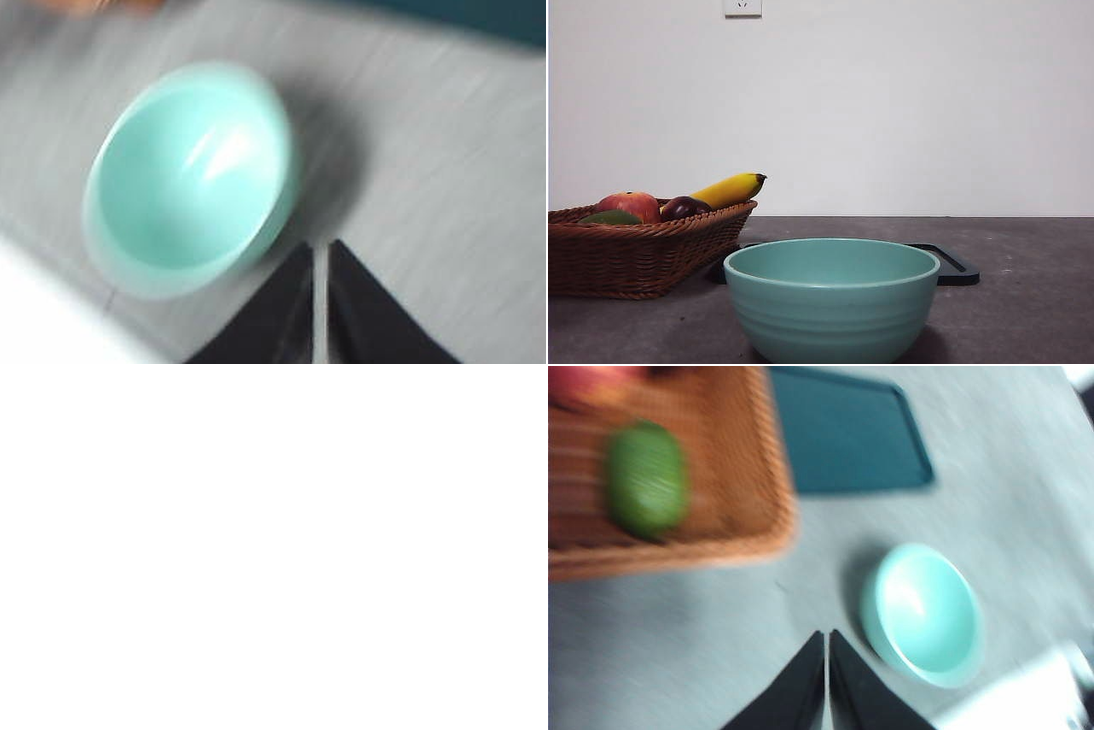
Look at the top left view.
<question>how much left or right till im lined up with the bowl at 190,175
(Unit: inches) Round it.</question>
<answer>left by 3</answer>
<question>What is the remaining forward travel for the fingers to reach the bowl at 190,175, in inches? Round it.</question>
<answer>10</answer>
